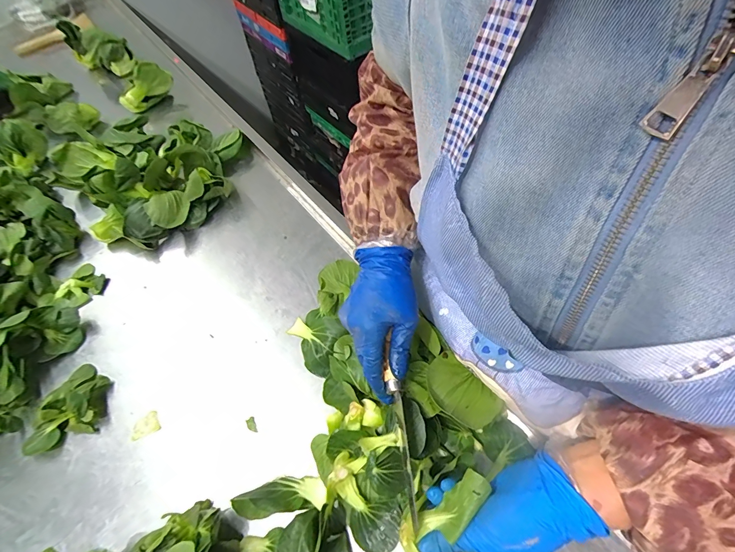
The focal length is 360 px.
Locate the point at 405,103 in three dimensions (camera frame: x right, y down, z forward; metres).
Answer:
(0.038, -0.173, 0.359)

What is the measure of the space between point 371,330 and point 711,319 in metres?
0.225

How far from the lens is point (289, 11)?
3.687 ft

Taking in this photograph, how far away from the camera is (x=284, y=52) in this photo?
1.288m

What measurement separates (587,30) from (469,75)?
0.170 feet

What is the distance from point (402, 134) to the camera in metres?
0.371

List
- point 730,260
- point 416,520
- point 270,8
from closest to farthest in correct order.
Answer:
1. point 730,260
2. point 416,520
3. point 270,8

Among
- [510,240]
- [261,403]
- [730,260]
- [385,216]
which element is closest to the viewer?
[730,260]

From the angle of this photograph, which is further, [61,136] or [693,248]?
[61,136]

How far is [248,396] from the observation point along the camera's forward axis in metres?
0.412

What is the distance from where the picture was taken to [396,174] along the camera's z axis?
356 mm

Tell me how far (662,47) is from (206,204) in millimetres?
561

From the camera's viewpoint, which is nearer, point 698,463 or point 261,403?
point 698,463

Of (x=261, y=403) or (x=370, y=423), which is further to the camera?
(x=261, y=403)

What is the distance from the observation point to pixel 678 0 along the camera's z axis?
120 mm

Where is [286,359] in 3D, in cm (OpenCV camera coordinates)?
(-9.7, 10.0, 43.1)

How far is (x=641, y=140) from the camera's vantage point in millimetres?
141

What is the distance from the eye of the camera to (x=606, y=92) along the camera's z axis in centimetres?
14.3

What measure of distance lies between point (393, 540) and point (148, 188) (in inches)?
22.24

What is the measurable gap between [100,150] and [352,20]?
702 millimetres

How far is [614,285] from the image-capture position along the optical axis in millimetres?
165

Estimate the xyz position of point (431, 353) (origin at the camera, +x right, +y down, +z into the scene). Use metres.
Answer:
(0.068, 0.083, 0.384)

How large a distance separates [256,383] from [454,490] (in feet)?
0.795
